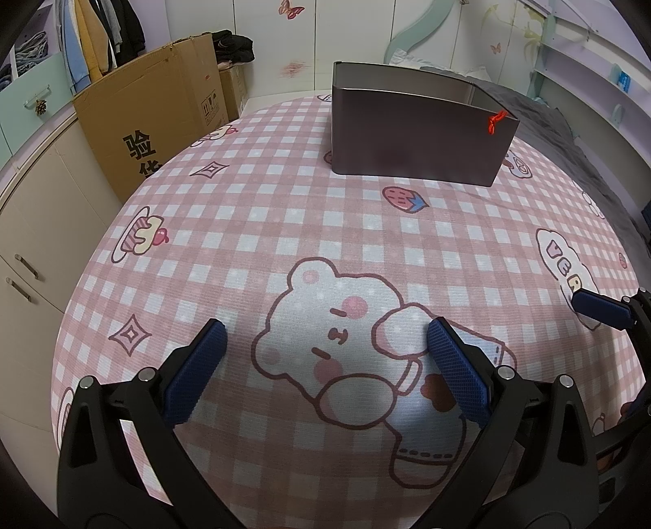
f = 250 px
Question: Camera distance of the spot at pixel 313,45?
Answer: approximately 945 millimetres

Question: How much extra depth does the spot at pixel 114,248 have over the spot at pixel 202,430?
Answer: approximately 59 millimetres

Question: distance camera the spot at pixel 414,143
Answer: approximately 155 millimetres

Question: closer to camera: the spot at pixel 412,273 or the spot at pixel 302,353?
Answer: the spot at pixel 302,353

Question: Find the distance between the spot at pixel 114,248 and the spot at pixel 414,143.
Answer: approximately 231 millimetres

